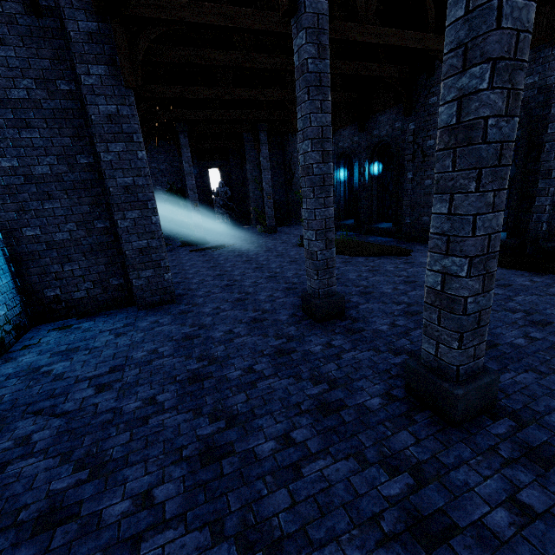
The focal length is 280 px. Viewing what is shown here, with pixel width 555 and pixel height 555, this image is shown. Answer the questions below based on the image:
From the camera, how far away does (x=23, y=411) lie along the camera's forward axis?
4074mm

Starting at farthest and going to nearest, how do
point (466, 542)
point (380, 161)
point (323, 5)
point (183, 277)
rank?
1. point (380, 161)
2. point (183, 277)
3. point (323, 5)
4. point (466, 542)

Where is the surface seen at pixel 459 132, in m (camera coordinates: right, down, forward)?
(1.66, -1.33, 2.54)

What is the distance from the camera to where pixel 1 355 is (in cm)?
573

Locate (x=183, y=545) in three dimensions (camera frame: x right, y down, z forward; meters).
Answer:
(-0.78, 2.22, 2.30)

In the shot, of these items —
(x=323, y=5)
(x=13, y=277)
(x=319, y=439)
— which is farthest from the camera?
(x=13, y=277)

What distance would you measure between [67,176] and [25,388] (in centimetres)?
482

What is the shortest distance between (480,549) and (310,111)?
5.73 meters

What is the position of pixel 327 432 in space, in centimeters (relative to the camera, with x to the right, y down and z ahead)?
(58, 181, 324)

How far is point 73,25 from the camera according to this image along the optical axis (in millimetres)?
5746

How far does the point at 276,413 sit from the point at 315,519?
1.29 meters

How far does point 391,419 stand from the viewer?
3.34m

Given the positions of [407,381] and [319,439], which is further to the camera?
[407,381]

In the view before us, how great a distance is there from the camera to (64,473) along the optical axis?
119 inches

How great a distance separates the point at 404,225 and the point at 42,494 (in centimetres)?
1396

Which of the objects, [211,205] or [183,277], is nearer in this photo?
[183,277]

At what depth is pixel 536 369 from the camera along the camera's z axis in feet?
12.9

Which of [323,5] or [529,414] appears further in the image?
[323,5]

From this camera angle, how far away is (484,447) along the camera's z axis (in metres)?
2.89

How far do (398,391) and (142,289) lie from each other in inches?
258

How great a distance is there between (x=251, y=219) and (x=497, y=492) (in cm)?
2491

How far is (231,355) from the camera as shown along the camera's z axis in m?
5.01

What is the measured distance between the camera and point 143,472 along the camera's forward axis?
2.97 m
